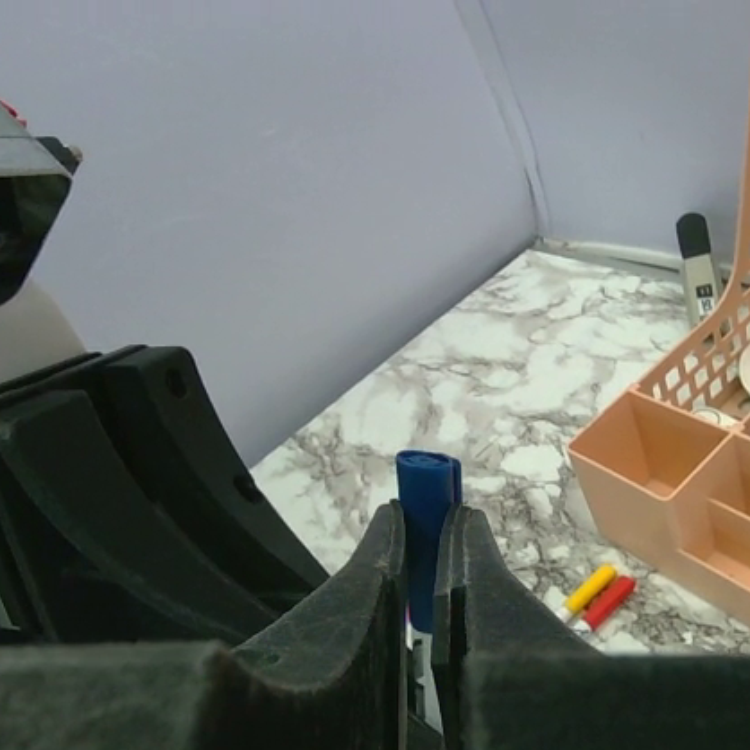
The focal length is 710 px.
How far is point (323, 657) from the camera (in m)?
0.07
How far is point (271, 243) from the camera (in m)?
0.69
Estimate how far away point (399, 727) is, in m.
0.08
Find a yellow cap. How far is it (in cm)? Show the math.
Pixel: (593, 585)
Opposite edges: (566, 611), (614, 565)
Size in pixels = √((614 − 566)² + (611 − 565)²) = 66 px
Physical size ≈ 4.4 cm
Distance = focal length × physical size / size in pixels = 710 × 4.4 / 66 = 47.3 cm
